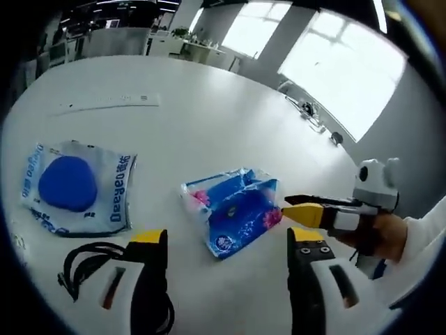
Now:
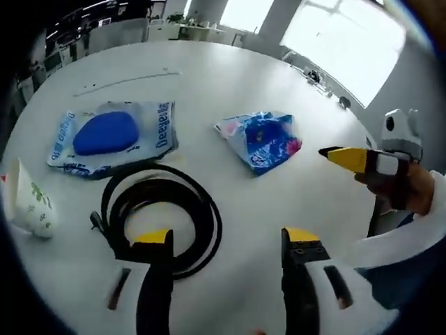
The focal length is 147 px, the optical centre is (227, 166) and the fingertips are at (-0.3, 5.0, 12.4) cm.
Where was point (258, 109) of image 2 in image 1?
[239, 162]
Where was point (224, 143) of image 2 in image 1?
[187, 218]
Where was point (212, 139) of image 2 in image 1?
[174, 211]
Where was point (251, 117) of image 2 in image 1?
[228, 179]
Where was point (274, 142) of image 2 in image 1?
[250, 215]
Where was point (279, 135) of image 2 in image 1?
[257, 205]
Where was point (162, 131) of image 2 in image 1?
[116, 201]
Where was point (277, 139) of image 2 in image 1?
[254, 211]
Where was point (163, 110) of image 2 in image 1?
[122, 168]
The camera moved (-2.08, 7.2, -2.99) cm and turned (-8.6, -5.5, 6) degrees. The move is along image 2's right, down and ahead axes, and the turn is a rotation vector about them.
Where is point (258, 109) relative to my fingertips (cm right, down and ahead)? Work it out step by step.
In image 1: (239, 162)
Lens distortion: too large to triangulate
Estimated depth ~ 29.4 cm
Right of the camera ~ 6.5 cm
Down from the camera ~ -12.0 cm
From the fingertips = (right, down, depth) - fingertips = (6.5, -12.0, 29.4) - (-0.3, 5.0, 12.4) = (6.8, -17.0, 17.0) cm
If I closed now, would that point be between the fingertips? no
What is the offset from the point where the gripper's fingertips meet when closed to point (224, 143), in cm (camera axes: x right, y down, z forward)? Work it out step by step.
In image 1: (187, 218)
Lens distortion: small
Without the rotation = (187, 218) rotated by (8.6, 5.5, -6) degrees = (207, 196)
Disparity in y = 196 - 143 = 53 px
Pixels from centre = 196 - 166 = 30 px
Depth = (focal length * move down - pixels from centre * move ahead) / disparity = (147 * 7.2 - 30 * (-2.99)) / 53 = (1058.4 - (-89.7)) / 53 = 1148.1 / 53 = 21.7 cm
Right of the camera = (x - centre x) * depth / focal length = (224 - 227) * 21.7 / 147 = -0.4 cm
Down from the camera = (y - centre y) * depth / focal length = (143 - 166) * 21.7 / 147 = -3.4 cm
From the fingertips = (right, down, depth) - fingertips = (-0.4, -3.4, 21.7) - (-0.3, 5.0, 12.4) = (-0.1, -8.4, 9.3) cm
If I closed now, would that point be between the fingertips? no
